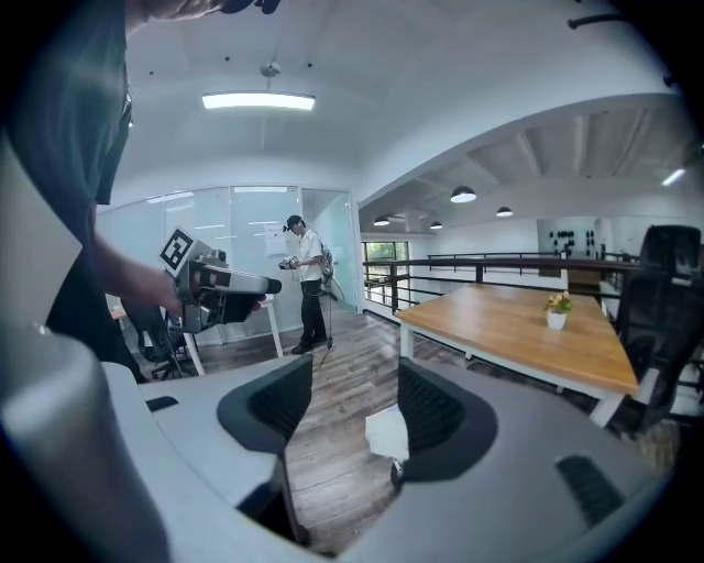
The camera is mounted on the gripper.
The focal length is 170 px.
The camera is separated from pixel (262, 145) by 2.03 m.
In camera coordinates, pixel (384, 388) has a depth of 1.20 m.
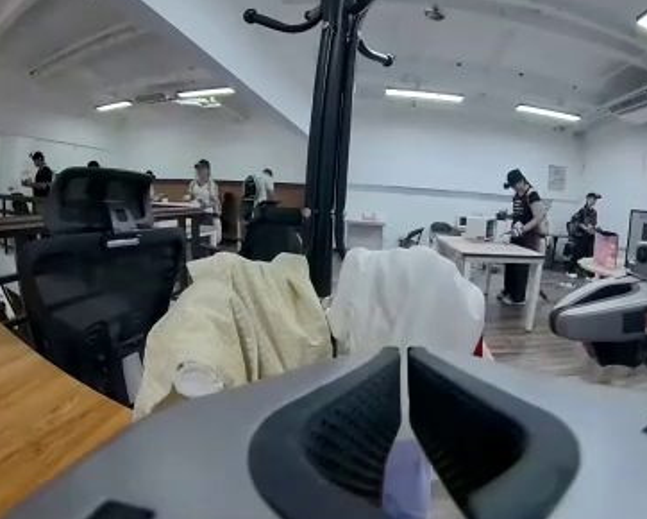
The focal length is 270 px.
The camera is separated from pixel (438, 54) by 2.94 m.
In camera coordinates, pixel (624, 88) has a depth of 2.00 m.
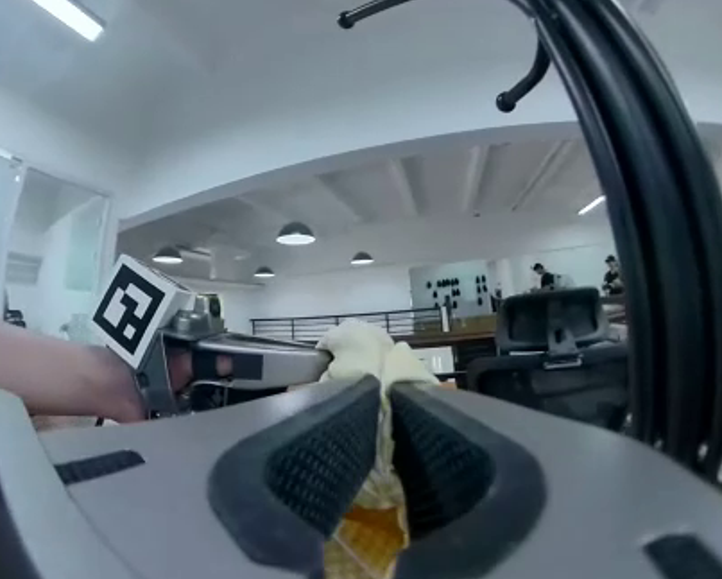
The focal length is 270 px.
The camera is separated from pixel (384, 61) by 1.53 m.
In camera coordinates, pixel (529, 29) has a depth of 1.22 m.
